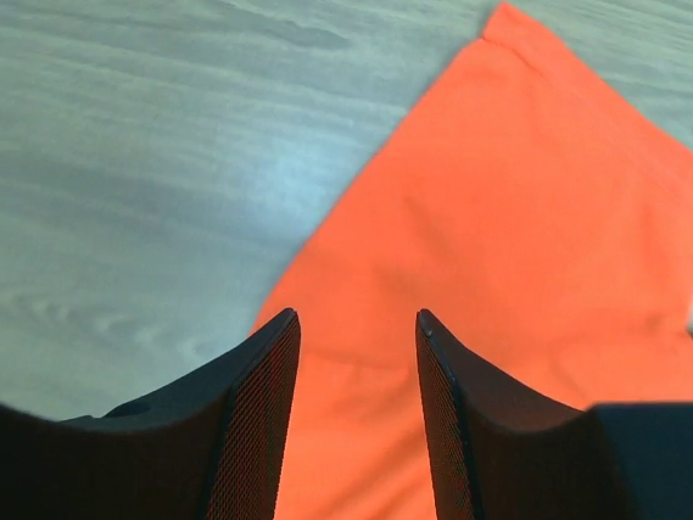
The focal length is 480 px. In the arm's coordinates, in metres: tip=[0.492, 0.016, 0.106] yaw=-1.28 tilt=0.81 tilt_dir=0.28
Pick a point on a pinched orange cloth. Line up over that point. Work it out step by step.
Pinched orange cloth: at (526, 208)
Spot straight below the gripper: (360, 280)
Gap right in the picture ≈ 0.081 m
Gap up in the picture ≈ 0.035 m
Picture right, in the arm's axes = (cos(yaw), sin(yaw)) = (cos(-1.28), sin(-1.28)) = (0.287, -0.958)
Picture up, in the arm's axes = (-sin(yaw), cos(yaw)) = (0.958, 0.287)
Move = gap right × picture right + gap up × picture up = 0.081 × (0.287, -0.958) + 0.035 × (0.958, 0.287) = (0.057, -0.068) m
New position = tip + move = (0.492, 0.016) + (0.057, -0.068) = (0.549, -0.052) m
Length of the move = √(0.057² + (-0.068)²) = 0.089 m
Lined up already (within 0.02 m)? 0.089 ≥ 0.02, so no
